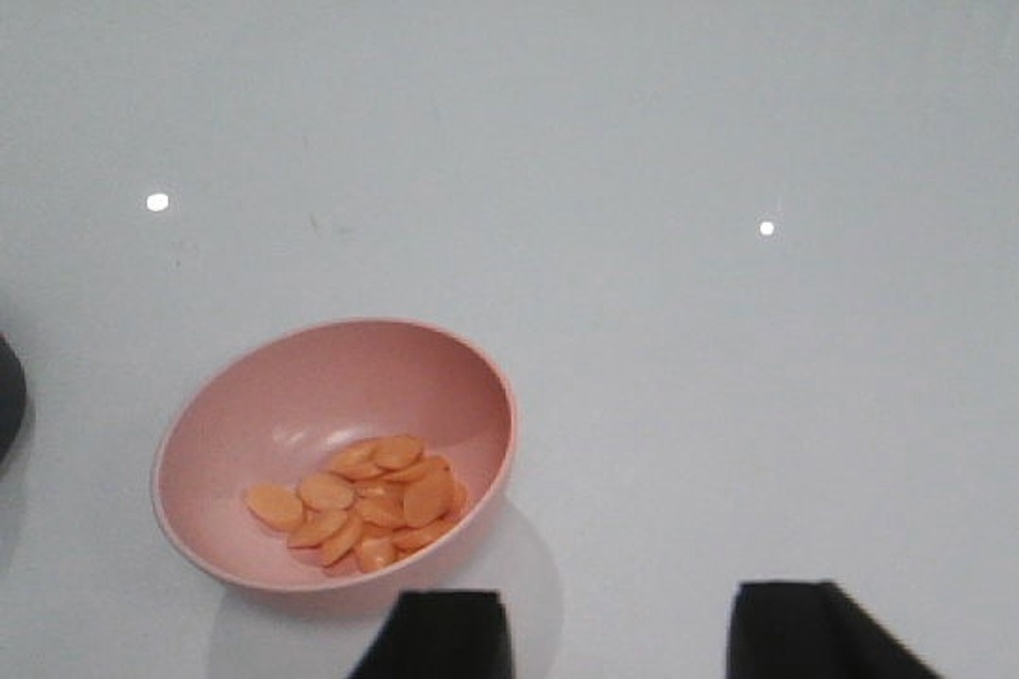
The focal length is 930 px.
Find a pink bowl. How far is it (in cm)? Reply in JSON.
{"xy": [329, 385], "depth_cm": 40.4}
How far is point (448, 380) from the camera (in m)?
0.392
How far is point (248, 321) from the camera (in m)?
0.482
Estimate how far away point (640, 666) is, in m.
0.345
